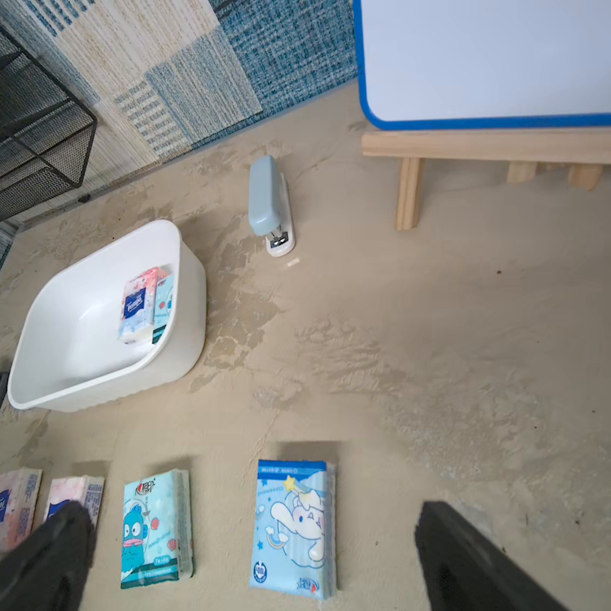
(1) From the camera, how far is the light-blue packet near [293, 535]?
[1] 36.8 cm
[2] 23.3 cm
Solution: [2] 23.3 cm
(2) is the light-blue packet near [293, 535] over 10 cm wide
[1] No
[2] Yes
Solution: [1] No
